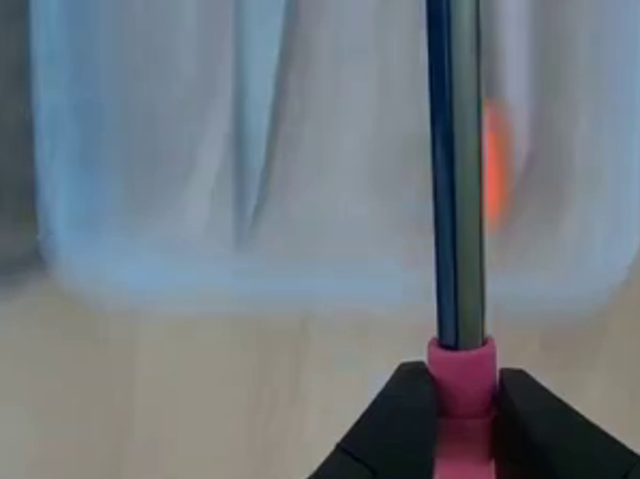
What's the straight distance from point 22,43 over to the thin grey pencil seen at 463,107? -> 148 mm
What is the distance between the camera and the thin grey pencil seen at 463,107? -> 89 mm
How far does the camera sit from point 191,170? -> 191 mm
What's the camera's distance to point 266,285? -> 189 mm
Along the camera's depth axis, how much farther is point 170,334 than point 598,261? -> 27 mm
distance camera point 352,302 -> 184 mm
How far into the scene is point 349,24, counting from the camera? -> 179 mm
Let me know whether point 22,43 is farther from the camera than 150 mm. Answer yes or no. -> yes
